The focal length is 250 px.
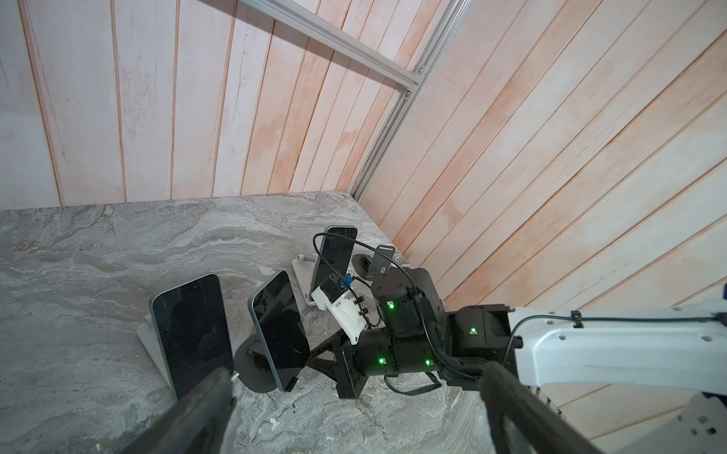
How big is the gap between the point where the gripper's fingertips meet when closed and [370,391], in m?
0.401

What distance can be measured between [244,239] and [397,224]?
0.502 m

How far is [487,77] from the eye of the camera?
62.6cm

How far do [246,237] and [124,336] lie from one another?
249 millimetres

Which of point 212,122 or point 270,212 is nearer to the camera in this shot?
point 212,122

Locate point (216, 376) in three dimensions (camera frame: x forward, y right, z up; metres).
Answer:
(0.087, -0.048, -0.045)

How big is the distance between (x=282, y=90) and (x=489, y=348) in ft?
1.811

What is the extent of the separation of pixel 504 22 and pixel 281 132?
0.567 meters

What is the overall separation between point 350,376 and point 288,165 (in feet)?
1.658

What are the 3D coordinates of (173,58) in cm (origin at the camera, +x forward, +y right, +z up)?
(38.3, -27.6, 24.8)

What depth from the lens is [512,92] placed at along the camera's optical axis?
0.599 metres

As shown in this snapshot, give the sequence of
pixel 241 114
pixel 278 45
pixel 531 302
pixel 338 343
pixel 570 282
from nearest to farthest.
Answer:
pixel 338 343 → pixel 278 45 → pixel 241 114 → pixel 570 282 → pixel 531 302

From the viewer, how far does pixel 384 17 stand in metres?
0.556

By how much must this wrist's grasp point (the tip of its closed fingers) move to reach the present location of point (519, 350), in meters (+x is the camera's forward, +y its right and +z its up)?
(0.163, 0.166, -0.060)

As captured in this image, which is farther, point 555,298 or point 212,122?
point 555,298

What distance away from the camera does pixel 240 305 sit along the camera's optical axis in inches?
17.17

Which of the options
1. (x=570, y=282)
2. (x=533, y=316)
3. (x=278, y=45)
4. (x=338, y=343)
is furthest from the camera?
(x=570, y=282)

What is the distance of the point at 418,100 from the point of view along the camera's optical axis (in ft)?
2.445

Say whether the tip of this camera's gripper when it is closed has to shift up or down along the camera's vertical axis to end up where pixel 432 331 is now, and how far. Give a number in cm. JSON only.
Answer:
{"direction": "down", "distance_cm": 5.3}

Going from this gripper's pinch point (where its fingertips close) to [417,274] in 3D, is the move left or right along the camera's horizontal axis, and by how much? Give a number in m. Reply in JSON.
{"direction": "right", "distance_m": 0.073}

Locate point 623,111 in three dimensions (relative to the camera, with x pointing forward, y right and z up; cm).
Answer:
(49.1, 51.5, 22.2)

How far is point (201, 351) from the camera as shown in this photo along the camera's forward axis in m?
0.308

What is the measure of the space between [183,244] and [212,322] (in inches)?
8.62

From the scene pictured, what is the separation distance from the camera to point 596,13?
493 mm

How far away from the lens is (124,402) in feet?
0.962

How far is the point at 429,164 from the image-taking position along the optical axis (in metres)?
0.758

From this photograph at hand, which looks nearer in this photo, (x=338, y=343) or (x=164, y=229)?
(x=338, y=343)
